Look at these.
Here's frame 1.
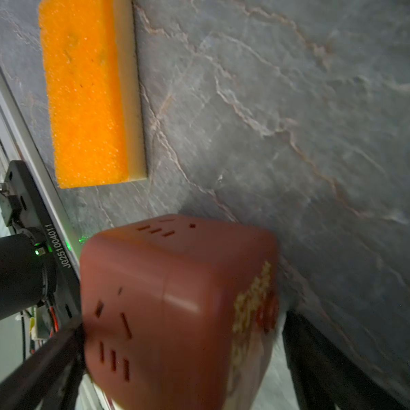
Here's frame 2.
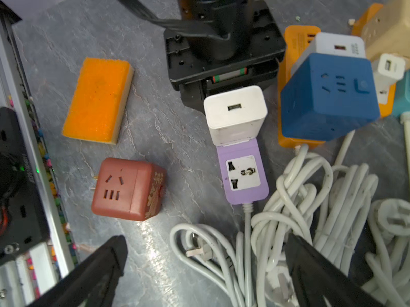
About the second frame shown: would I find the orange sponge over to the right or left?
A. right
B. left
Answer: B
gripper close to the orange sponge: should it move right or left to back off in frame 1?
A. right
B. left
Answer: A
